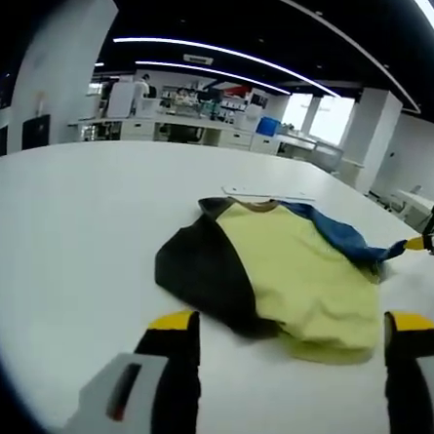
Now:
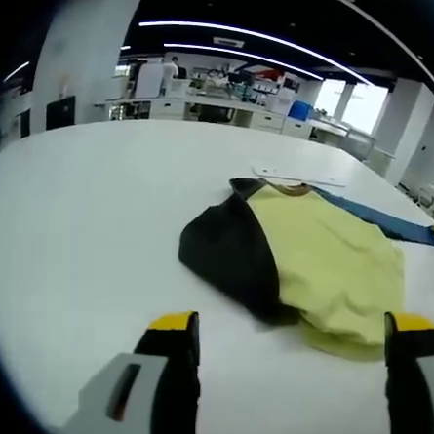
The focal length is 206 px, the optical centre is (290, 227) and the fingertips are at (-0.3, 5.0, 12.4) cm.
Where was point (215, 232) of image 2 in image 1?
[188, 253]
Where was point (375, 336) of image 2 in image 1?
[356, 340]
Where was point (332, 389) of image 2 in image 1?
[319, 395]
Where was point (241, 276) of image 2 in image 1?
[217, 293]
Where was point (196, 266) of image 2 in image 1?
[172, 287]
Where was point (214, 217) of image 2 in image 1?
[186, 238]
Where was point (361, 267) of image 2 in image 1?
[333, 276]
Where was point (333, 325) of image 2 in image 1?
[311, 333]
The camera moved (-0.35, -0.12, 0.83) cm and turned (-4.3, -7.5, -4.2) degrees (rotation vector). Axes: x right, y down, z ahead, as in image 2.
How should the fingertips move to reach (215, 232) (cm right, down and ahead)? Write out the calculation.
Match in image 1: (188, 253)
Lens distortion: too large to triangulate
Estimated depth ≈ 25.0 cm
Right of the camera ≈ -9.6 cm
Down from the camera ≈ 0.6 cm
From the fingertips = (right, down, depth) − fingertips = (-9.6, 0.6, 25.0) − (-0.3, 5.0, 12.4) = (-9.3, -4.4, 12.6) cm
If I closed now, would that point be between the fingertips? no
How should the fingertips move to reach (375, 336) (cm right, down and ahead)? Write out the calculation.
Match in image 1: (356, 340)
Lens distortion: too large to triangulate
Estimated depth ≈ 19.8 cm
Right of the camera ≈ 9.8 cm
Down from the camera ≈ 12.6 cm
From the fingertips = (right, down, depth) − fingertips = (9.8, 12.6, 19.8) − (-0.3, 5.0, 12.4) = (10.1, 7.6, 7.4) cm
If I closed now, would that point be between the fingertips? no
